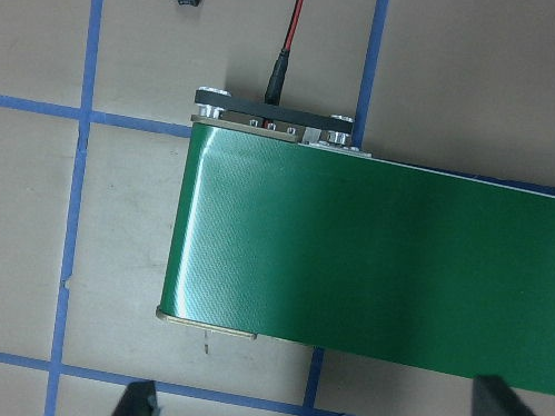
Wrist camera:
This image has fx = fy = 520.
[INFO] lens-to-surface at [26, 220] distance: 0.462 m
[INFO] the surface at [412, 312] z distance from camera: 0.391 m
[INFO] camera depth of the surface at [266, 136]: 0.378 m
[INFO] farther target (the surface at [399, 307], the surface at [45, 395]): the surface at [45, 395]
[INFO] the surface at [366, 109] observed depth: 0.441 m
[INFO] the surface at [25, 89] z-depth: 0.446 m
